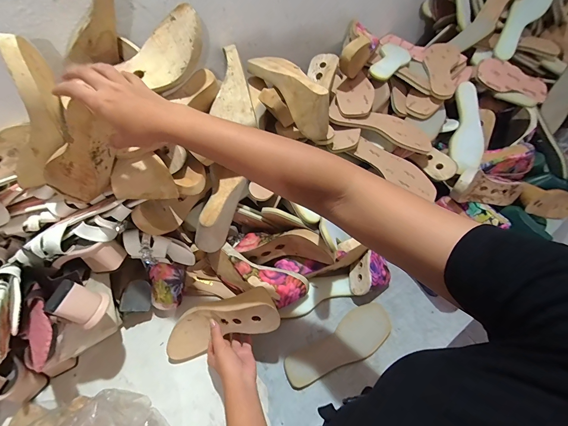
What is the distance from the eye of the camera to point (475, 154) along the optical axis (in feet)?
2.353

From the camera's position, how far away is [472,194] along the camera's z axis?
26.56 inches

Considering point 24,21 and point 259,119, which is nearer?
point 24,21

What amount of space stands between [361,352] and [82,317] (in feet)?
1.606

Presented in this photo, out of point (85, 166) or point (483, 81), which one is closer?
point (85, 166)

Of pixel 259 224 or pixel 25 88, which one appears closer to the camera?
pixel 25 88

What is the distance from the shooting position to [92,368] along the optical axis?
537 millimetres

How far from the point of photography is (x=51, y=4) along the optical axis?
1.320 ft

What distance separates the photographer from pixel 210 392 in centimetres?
51.3

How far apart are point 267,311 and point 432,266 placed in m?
0.293

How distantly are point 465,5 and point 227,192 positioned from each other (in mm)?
875

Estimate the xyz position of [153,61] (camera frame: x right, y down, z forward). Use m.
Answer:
(-0.204, -0.237, 0.443)

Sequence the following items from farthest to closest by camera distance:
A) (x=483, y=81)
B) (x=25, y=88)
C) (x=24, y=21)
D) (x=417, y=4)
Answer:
1. (x=417, y=4)
2. (x=483, y=81)
3. (x=24, y=21)
4. (x=25, y=88)

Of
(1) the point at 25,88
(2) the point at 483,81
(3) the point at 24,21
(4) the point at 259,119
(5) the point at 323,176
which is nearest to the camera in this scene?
(5) the point at 323,176

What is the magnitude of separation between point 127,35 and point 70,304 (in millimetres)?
435

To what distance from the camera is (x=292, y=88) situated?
54.5 centimetres

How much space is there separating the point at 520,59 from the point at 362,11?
1.698 ft

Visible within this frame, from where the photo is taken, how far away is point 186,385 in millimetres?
517

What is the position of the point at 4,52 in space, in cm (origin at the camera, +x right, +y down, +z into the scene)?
(-33.8, -19.4, 34.4)

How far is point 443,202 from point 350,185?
1.609 ft

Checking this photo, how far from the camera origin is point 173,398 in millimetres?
506

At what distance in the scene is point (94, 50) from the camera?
42.1 centimetres

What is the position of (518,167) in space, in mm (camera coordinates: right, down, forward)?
(577, -113, 699)
